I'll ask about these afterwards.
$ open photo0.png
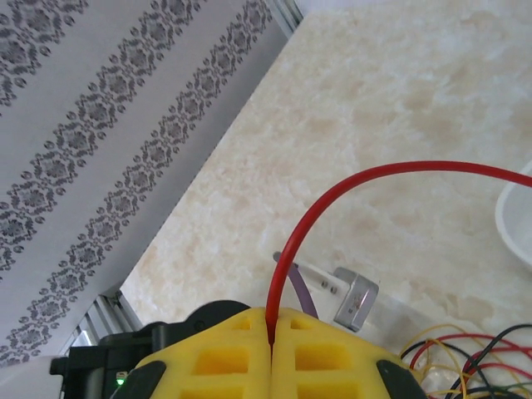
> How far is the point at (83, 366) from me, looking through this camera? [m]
0.211m.
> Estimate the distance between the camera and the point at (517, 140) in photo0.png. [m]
0.347m.
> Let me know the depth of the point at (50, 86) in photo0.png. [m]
0.504m.
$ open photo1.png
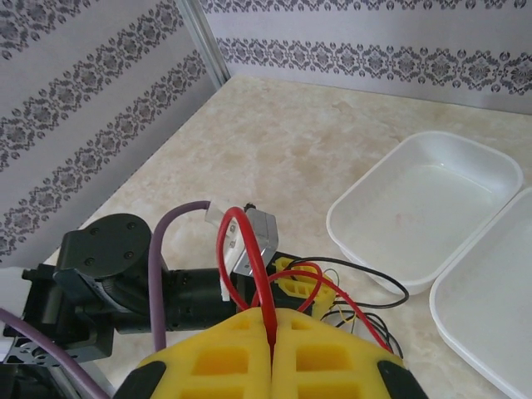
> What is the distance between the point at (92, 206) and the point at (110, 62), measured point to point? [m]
0.327m.
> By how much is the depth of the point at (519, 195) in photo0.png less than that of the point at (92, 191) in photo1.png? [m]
0.481m.
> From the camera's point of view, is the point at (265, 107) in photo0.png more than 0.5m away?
Yes.
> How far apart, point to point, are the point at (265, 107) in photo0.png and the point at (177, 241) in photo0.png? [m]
0.304m.
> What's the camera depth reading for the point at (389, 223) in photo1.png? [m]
0.489m.
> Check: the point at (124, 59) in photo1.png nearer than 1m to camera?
Yes.
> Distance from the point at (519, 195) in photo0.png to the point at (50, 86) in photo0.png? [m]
0.623m.
